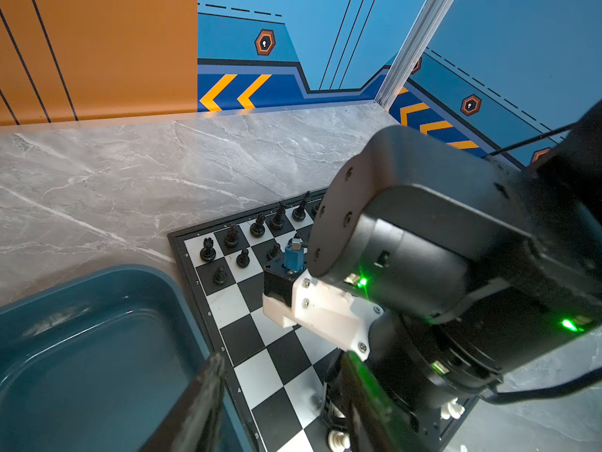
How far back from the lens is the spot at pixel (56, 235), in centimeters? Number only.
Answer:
26.8
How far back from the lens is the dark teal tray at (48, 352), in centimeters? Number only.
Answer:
20.8
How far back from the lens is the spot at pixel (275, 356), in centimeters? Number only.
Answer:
25.6
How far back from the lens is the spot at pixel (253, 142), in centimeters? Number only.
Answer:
47.5
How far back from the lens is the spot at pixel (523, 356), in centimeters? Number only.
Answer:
12.1
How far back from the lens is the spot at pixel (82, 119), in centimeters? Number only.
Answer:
39.6
